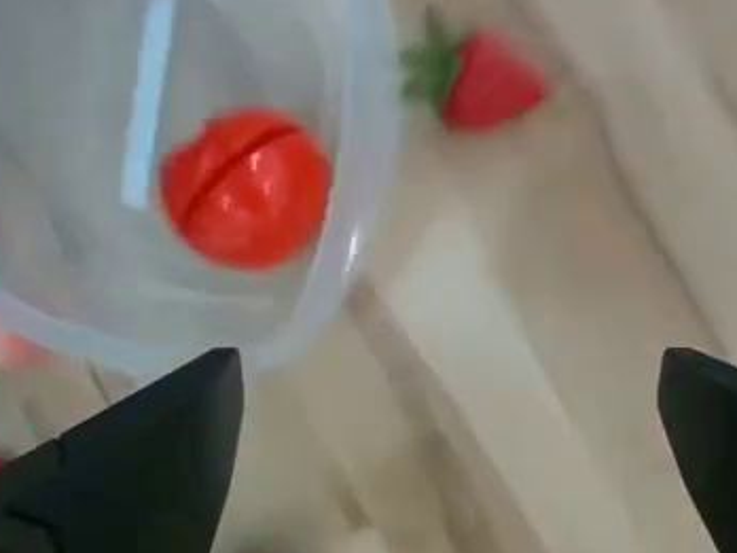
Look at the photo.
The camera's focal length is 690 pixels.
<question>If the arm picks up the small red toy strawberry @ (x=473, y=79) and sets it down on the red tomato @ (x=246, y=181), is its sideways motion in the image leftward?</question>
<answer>Yes.</answer>
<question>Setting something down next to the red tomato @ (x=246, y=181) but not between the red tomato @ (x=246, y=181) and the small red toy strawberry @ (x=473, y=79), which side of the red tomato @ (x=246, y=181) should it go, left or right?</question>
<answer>Left.</answer>
